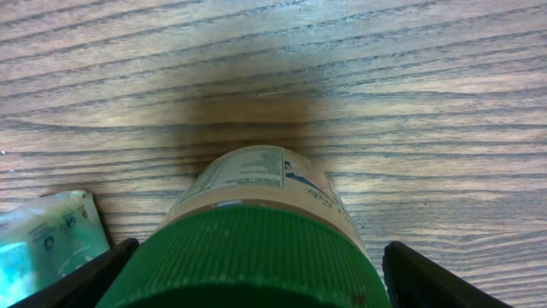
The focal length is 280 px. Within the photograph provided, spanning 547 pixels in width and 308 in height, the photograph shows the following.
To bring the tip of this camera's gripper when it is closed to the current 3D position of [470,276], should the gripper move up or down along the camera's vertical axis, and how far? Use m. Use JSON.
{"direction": "down", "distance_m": 0.026}

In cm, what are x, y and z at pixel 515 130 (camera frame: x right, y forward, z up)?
(10.4, 11.7, 0.9)

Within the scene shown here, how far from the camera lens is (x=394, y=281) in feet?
0.28

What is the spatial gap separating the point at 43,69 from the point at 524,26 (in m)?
0.19

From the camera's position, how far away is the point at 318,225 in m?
0.07

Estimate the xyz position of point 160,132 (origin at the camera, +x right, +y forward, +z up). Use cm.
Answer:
(-4.8, 12.0, 0.9)

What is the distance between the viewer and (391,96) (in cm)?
11.5

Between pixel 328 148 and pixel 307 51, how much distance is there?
41 millimetres

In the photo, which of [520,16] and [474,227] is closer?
[520,16]

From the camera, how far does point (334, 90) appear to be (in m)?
0.11

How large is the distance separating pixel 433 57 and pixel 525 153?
0.06 meters

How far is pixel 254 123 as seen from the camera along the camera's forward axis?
11.9 cm

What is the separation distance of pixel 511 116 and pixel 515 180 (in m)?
0.03

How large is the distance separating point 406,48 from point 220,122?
8.1 centimetres

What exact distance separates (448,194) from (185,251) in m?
0.12

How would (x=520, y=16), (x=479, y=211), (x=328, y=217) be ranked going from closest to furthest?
1. (x=328, y=217)
2. (x=520, y=16)
3. (x=479, y=211)

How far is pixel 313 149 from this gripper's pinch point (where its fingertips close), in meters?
0.05

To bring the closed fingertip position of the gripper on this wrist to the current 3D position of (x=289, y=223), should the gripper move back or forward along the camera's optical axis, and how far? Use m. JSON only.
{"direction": "back", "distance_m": 0.034}

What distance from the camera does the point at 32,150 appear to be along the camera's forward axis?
0.405ft

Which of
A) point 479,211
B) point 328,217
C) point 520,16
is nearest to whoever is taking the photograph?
point 328,217

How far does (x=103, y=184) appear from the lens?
0.416ft

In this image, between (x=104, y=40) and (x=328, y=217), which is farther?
(x=104, y=40)

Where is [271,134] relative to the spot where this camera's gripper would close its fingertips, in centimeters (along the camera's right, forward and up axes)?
(0.0, 2.5, 4.3)

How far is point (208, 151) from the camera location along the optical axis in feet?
0.40

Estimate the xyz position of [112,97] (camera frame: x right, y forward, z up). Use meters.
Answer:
(-0.067, 0.117, 0.024)

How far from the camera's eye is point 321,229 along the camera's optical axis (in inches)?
2.53
